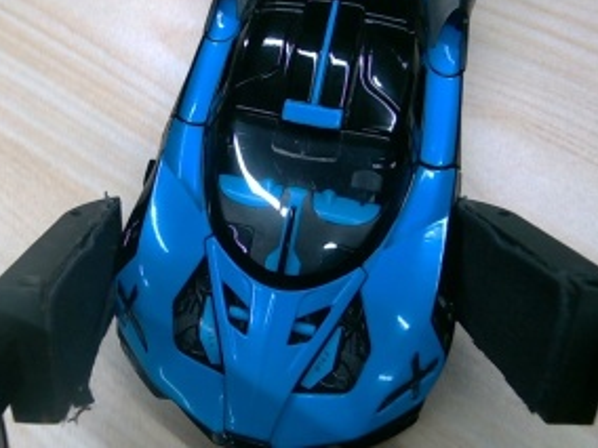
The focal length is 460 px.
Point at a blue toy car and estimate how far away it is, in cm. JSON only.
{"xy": [285, 308], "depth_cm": 7.7}
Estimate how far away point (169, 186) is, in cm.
8.5
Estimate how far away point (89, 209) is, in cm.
8.6
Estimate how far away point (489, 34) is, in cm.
13.6
